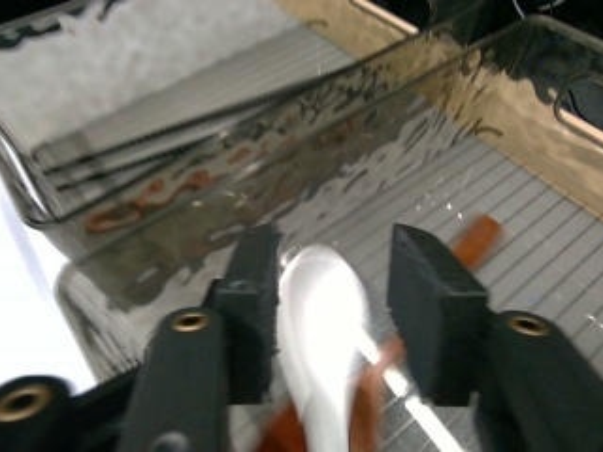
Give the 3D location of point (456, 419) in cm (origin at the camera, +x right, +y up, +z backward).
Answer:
(6.6, -8.3, -17.5)

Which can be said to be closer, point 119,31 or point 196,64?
point 119,31

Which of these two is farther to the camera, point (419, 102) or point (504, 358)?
point (419, 102)

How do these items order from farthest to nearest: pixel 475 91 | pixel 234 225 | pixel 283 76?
pixel 283 76 > pixel 475 91 > pixel 234 225

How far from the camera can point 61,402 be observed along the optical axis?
56 millimetres

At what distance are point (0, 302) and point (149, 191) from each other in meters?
0.125

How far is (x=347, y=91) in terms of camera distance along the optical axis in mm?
202

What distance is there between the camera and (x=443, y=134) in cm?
25.1

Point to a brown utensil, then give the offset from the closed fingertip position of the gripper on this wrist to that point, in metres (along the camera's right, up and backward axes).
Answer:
(473, 240), offset (0.086, -0.001, -0.108)

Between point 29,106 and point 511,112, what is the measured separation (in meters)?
0.303

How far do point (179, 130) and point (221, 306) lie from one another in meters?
0.235

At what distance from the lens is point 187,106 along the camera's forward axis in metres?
0.296

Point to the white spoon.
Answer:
(323,330)

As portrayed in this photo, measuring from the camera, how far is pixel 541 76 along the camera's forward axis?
0.753 feet

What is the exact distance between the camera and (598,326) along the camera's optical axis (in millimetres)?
196

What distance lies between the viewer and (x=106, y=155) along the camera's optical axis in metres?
0.271

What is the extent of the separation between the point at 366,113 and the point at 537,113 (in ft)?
0.415

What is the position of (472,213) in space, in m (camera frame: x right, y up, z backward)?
(0.098, 0.007, -0.236)

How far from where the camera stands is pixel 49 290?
0.217 meters
